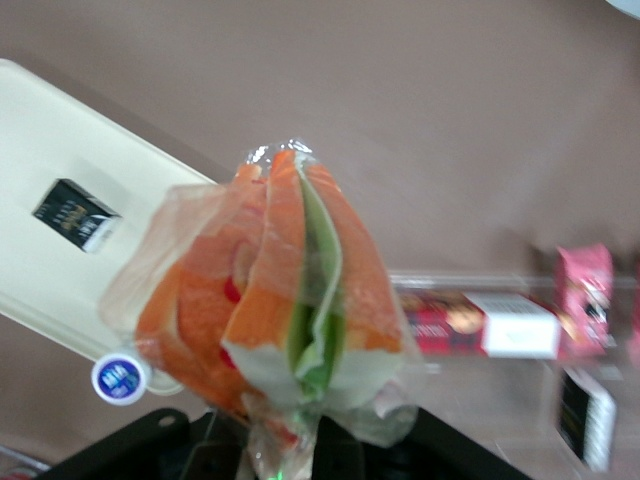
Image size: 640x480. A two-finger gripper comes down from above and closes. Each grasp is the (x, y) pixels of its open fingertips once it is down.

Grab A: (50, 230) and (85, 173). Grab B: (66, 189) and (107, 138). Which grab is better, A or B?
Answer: A

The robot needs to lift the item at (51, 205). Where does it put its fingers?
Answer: [[61, 243], [110, 187]]

